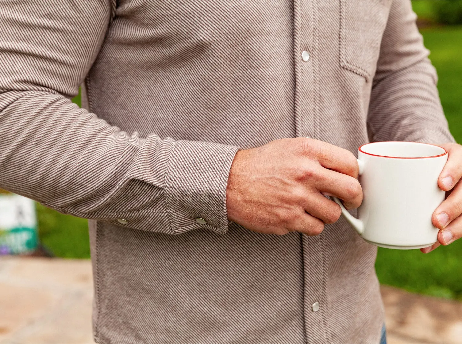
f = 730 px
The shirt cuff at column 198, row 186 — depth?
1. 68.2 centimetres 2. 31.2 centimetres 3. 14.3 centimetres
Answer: 1
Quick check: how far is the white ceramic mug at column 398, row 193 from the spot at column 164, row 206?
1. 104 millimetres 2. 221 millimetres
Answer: 2
